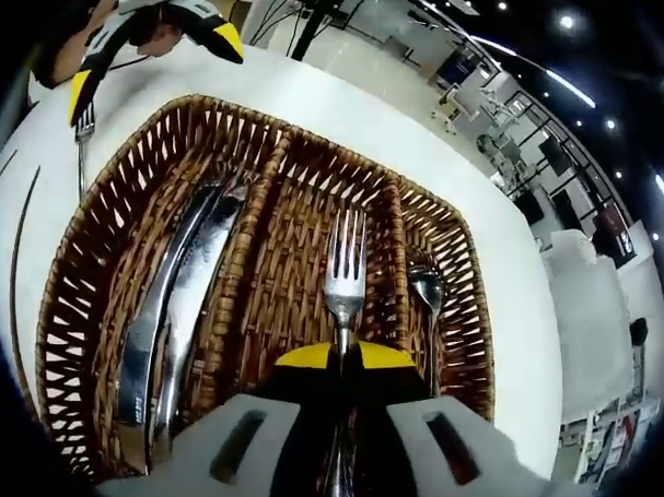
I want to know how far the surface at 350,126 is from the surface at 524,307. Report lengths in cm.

40.4 centimeters

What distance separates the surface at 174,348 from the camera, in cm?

9.0 centimeters

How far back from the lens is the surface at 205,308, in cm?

10.8 centimeters

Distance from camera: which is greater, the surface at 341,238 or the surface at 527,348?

the surface at 527,348

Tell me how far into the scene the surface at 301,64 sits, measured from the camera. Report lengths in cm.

31.3 centimeters

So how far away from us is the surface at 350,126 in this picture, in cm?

26.6 centimeters

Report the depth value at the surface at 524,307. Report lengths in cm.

28.7 centimeters

